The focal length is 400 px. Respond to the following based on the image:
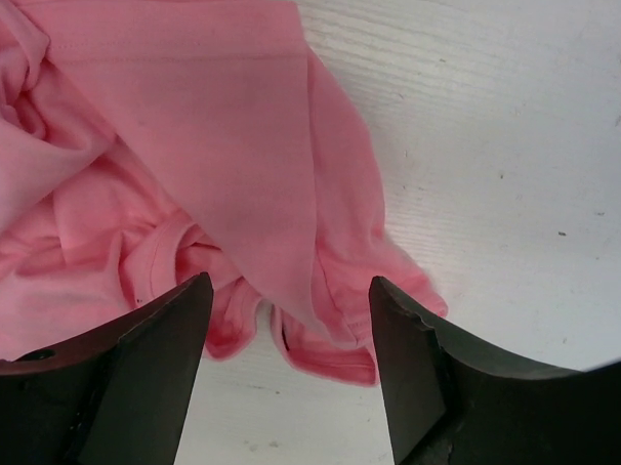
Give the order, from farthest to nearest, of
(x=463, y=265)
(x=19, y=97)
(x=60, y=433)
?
(x=463, y=265)
(x=19, y=97)
(x=60, y=433)

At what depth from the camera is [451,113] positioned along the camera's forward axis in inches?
8.05

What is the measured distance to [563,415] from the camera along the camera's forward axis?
1.86 inches

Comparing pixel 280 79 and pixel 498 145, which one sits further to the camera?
pixel 498 145

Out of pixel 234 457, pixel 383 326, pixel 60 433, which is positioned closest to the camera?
pixel 60 433

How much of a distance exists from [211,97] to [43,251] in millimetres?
127

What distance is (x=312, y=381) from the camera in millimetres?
265

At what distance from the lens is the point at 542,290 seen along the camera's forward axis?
0.240 meters

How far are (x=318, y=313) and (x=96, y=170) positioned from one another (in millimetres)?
135

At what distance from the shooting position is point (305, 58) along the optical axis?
184 mm

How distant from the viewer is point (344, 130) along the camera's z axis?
0.192 metres

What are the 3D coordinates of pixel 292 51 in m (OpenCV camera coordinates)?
(-0.008, -0.082, 0.182)

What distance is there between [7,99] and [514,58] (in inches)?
9.06

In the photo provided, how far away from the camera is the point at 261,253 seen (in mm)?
191

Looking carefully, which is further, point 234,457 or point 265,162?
point 234,457

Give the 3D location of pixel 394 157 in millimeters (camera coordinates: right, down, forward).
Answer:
(44, -40, 213)

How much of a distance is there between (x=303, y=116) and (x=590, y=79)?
143 millimetres

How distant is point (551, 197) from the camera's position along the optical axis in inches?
8.64

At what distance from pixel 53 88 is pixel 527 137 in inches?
9.00

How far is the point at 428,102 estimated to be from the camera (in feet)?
0.666

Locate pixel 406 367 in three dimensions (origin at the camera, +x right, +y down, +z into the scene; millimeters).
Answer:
(25, 35, 102)

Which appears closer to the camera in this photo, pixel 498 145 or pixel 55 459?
pixel 55 459

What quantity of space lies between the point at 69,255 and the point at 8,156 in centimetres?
6.8
